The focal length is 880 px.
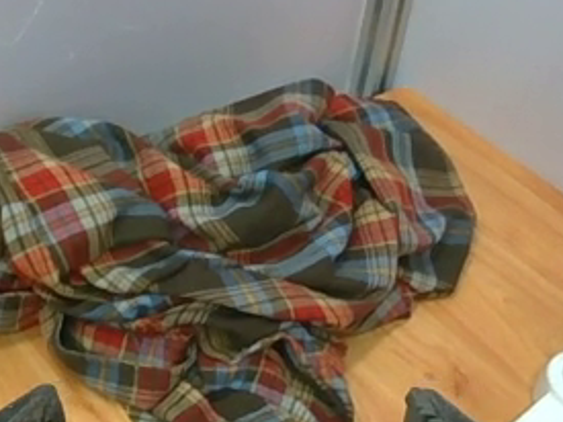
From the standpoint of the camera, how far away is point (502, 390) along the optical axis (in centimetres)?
58.9

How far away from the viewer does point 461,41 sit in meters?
0.813

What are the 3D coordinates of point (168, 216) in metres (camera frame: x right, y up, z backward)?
(-0.074, -0.004, -0.578)

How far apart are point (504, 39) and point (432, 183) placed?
163mm

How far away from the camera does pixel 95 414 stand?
0.533 m

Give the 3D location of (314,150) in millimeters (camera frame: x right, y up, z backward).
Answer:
(23, 40, -619)

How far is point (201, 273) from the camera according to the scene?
53.6 centimetres

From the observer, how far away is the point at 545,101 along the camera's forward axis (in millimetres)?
762

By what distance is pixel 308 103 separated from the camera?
639mm

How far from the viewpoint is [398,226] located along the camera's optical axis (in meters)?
0.617

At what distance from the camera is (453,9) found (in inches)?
31.70

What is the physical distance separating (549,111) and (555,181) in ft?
0.204

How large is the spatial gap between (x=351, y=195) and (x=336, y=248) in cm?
5.4

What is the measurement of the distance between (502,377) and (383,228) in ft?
0.430

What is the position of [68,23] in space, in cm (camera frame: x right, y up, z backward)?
(-15.1, 13.1, -63.7)

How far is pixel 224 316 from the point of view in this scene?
20.89 inches
